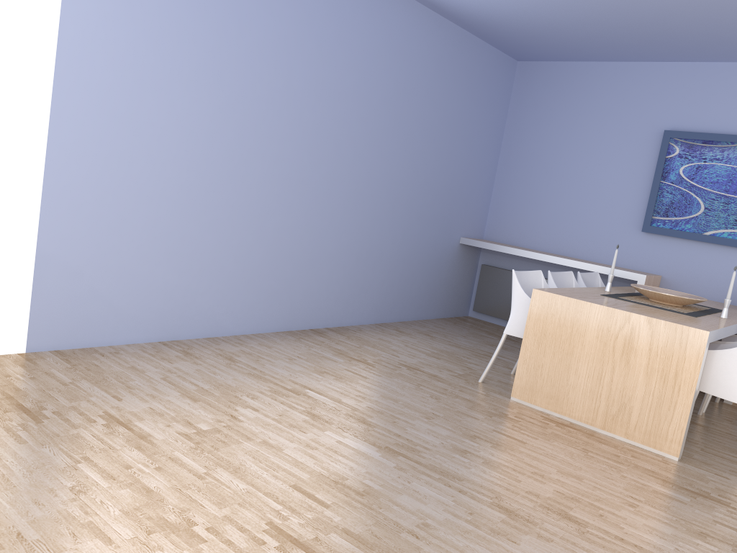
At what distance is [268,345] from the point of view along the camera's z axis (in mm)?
4314

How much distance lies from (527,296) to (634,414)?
3.19 feet

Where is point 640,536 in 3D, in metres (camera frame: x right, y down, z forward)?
(1.06, 1.01, 2.48)

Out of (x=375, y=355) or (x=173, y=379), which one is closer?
(x=173, y=379)

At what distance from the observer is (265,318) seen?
15.2 feet

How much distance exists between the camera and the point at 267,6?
405 centimetres

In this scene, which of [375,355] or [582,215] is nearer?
[375,355]

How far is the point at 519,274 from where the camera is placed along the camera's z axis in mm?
4402

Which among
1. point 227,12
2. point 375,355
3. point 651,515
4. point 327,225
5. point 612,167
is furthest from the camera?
point 612,167

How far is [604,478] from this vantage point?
300 centimetres

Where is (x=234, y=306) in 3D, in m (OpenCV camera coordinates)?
(-0.92, 0.20, 4.38)

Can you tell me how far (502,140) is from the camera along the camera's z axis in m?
6.65

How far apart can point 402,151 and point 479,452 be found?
9.99ft

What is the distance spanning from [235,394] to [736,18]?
161 inches

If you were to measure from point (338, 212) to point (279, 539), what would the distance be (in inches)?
127

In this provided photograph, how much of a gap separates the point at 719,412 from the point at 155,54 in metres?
4.44

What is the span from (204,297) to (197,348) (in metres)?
0.36

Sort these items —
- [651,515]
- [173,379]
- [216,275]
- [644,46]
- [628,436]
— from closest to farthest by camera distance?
1. [651,515]
2. [173,379]
3. [628,436]
4. [216,275]
5. [644,46]

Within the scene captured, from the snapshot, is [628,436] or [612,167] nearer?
[628,436]

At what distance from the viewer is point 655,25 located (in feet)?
15.6

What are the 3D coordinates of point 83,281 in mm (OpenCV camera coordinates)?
(-1568, 26, 3516)

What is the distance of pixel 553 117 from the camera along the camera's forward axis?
6305mm

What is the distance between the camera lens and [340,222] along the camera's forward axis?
502 cm
